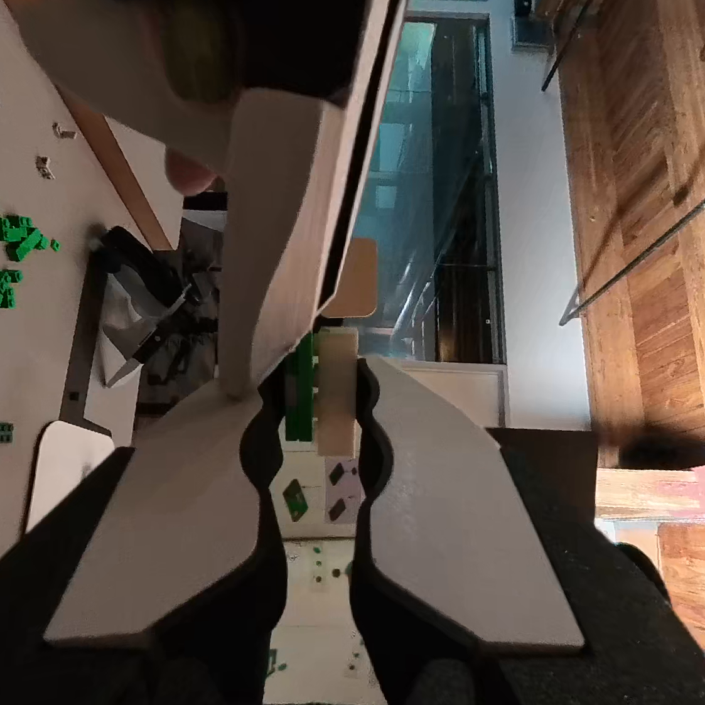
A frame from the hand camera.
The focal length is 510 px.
quick q: the spot at pixel (2, 134) under 76 centimetres from the cam? Reply YES or NO.
YES.
Along the viewing direction, how far away is the spot at pixel (444, 521) (cm)?
The camera is separated from the spot at pixel (444, 521) by 7.8 centimetres.
depth of the spot at pixel (660, 178)
(in cm)
Relative to the camera, the spot at pixel (660, 178) sits at a depth of 420.8 centimetres.
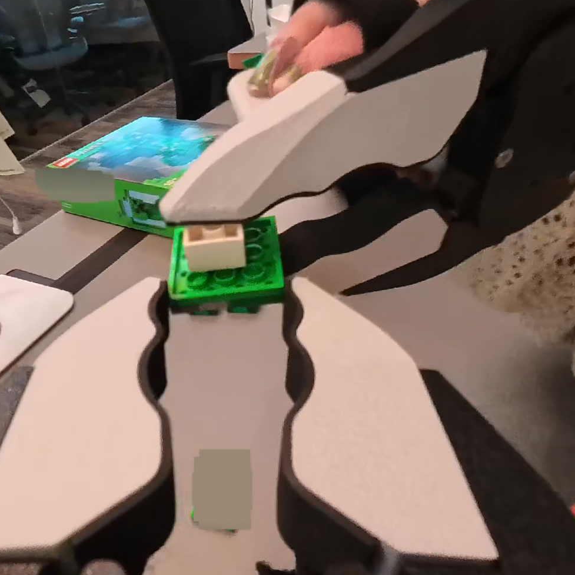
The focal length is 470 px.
quick q: the spot at pixel (0, 74) under 100 centimetres from the cam? Reply YES or NO.
NO.
Along the viewing direction, how far away is the spot at pixel (27, 139) (cm)?
The camera is separated from the spot at pixel (27, 139) by 306.9 centimetres.
depth of the spot at pixel (355, 349)
(in cm)
Relative to the camera, the spot at pixel (355, 349) sits at a depth of 10.1 centimetres.
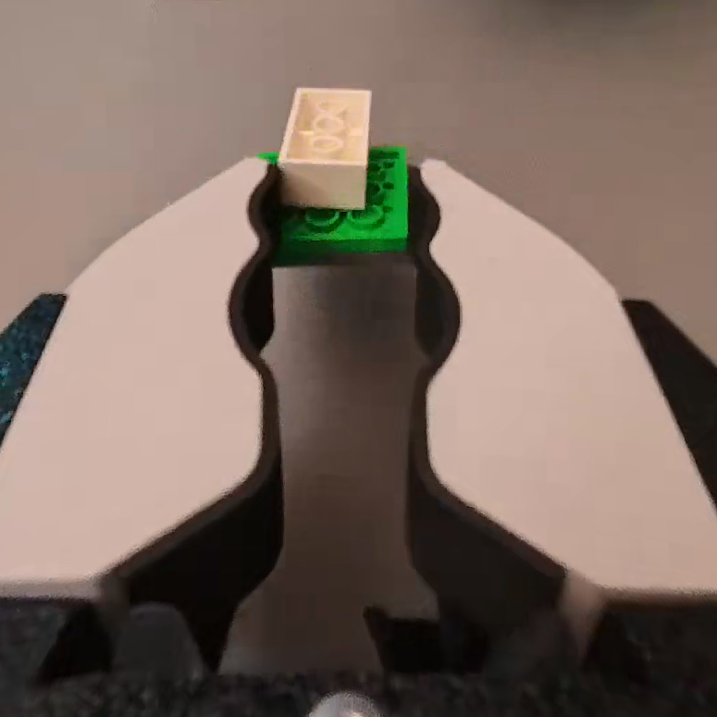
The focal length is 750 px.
quick q: the spot at pixel (603, 406) under 19 centimetres from the cam? Reply YES or NO.
YES.
Along the viewing direction, how far away is the spot at pixel (10, 365) (cm)?
The camera is separated from the spot at pixel (10, 365) by 8.4 centimetres.
depth of the spot at pixel (368, 5)
(in cm)
Relative to the camera, the spot at pixel (368, 5) sits at a depth of 19.6 centimetres.
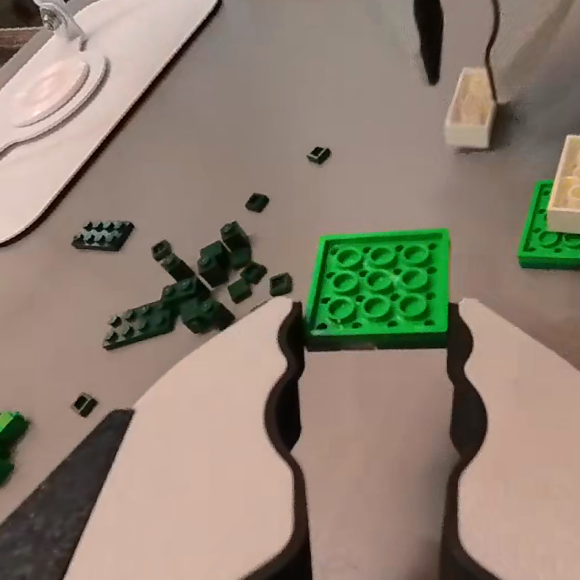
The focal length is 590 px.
quick q: the spot at pixel (112, 26) under 90 centimetres from the cam? Reply YES or NO.
YES.
Along the viewing direction, how far away is the spot at pixel (564, 370) (cm)?
The camera is separated from the spot at pixel (564, 370) by 9.6 centimetres.
depth of the spot at pixel (288, 383)
(in cm)
Relative to the camera, the spot at pixel (288, 383) sits at a depth of 10.0 centimetres.
